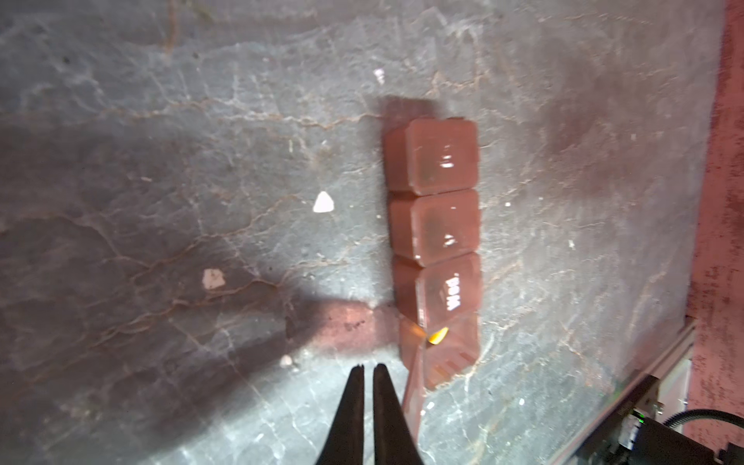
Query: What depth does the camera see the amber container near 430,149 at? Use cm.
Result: around 10.7 centimeters
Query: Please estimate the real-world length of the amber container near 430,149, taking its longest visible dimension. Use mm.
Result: around 43 millimeters
